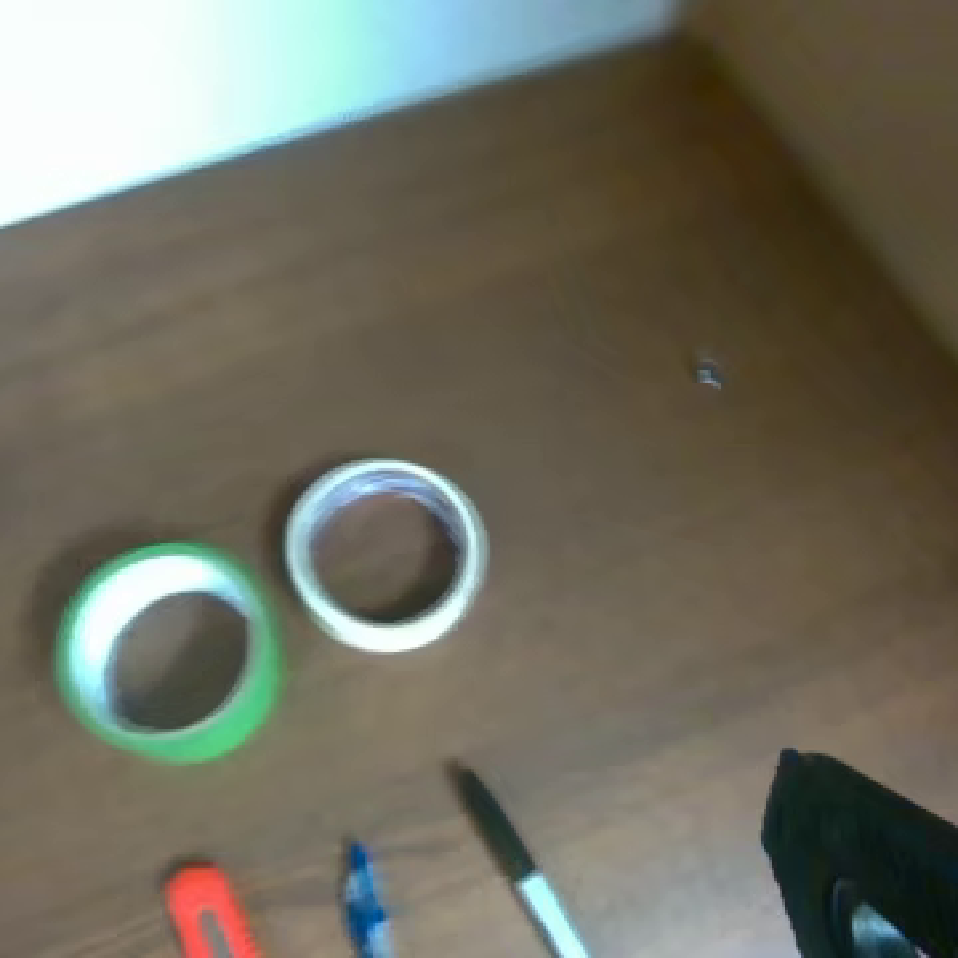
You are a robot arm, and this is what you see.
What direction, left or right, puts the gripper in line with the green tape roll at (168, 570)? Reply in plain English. For alignment with the green tape roll at (168, 570), the direction of travel is left.
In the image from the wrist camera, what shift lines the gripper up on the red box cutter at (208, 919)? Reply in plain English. In the plane perpendicular to the gripper's axis, the tool must move to align with the red box cutter at (208, 919) by 66 millimetres left and 246 millimetres down.
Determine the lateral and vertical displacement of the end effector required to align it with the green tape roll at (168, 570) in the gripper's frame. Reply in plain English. To center the green tape roll at (168, 570) on the tool axis, the gripper moves 91 millimetres left and 132 millimetres down.
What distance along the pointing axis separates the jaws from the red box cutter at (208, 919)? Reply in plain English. Looking down the gripper's axis, the fingertips are behind the red box cutter at (208, 919) by 177 millimetres.
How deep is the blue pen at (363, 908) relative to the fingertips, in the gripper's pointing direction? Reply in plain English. The axial distance from the jaws to the blue pen at (363, 908) is 182 millimetres.
